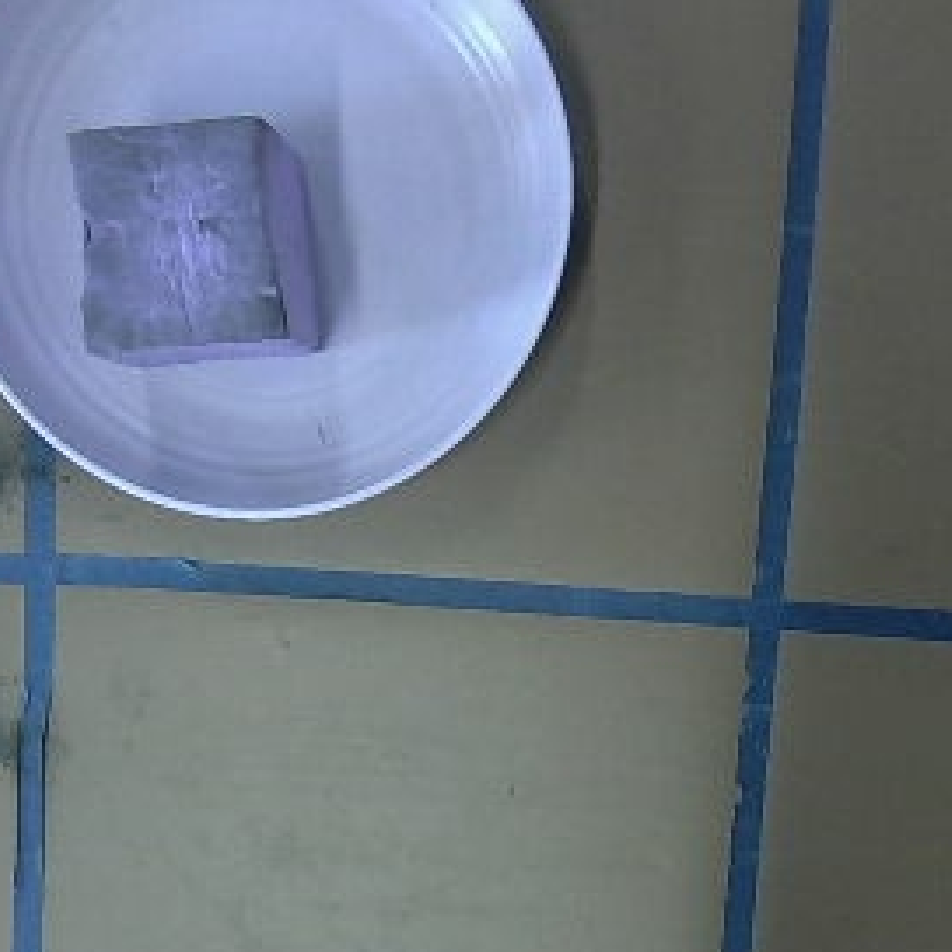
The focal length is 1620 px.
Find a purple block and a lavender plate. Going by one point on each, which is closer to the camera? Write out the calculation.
Purple block: at (194, 232), depth ≈ 46.3 cm
Lavender plate: at (428, 99), depth ≈ 51.0 cm
Compare the depths: 46.3 < 51.0
Answer: purple block
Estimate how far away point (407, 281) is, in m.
0.519
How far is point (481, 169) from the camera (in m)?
0.512
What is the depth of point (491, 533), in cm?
53.1
